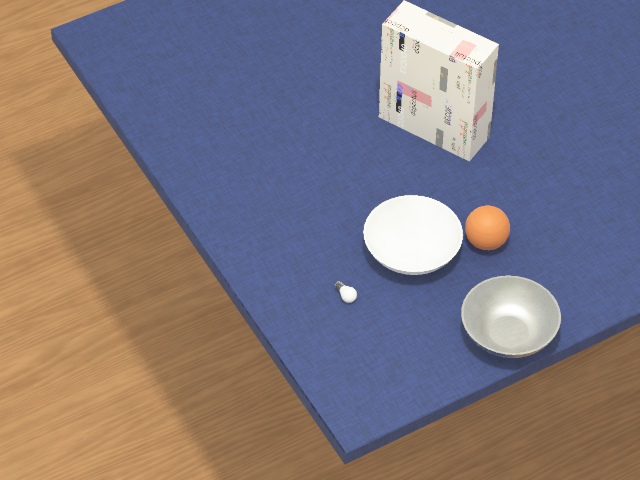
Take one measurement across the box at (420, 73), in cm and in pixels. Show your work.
True size ~ 18.9 cm
Edges: (381, 55), (492, 107)
Size in pixels = sqrt((492 - 381)**2 + (107 - 55)**2) = 123 px
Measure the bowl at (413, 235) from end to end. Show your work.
True size ~ 14.5 cm
Edges: (364, 235), (462, 235)
Size in pixels = 462 - 364 = 98 px
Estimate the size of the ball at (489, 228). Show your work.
True size ~ 6.5 cm
Edges: (465, 228), (509, 228)
Size in pixels = 509 - 465 = 44 px
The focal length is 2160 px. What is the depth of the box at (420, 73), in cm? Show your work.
Depth = focal length * true size / size in pixels = 2160 * 18.9 / 123 = 331.9 cm
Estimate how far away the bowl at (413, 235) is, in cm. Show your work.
Depth = focal length * true size / size in pixels = 2160 * 14.5 / 98 = 319.6 cm
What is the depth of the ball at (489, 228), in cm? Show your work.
Depth = focal length * true size / size in pixels = 2160 * 6.5 / 44 = 319.1 cm
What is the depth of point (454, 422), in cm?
378.4
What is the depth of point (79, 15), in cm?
441.8
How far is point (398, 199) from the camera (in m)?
3.24
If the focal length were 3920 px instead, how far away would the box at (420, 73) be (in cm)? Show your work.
Depth = focal length * true size / size in pixels = 3920 * 18.9 / 123 = 602.3 cm
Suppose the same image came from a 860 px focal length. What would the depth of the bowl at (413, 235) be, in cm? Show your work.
Depth = focal length * true size / size in pixels = 860 * 14.5 / 98 = 127.2 cm
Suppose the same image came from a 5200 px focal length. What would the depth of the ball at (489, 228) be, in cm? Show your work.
Depth = focal length * true size / size in pixels = 5200 * 6.5 / 44 = 768.2 cm
